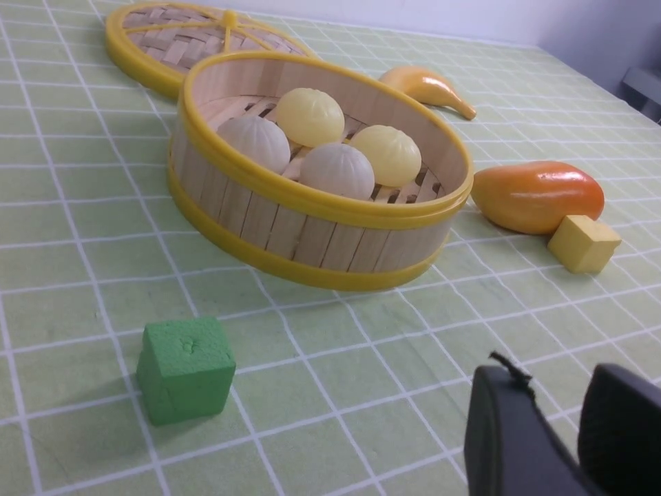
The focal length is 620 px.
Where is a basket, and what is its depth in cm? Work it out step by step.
Location: (332, 242)
Opposite edges: (176, 124), (451, 221)
Size in the image = sqrt((451 - 176)^2 + (221 - 124)^2) = 292 px
Real size ≈ 19.2 cm
Distance from the camera = focal length * real size / size in the image = 620 * 19.2 / 292 = 40.8 cm
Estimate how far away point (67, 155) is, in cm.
42.8
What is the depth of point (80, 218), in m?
0.383
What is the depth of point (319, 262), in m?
0.389
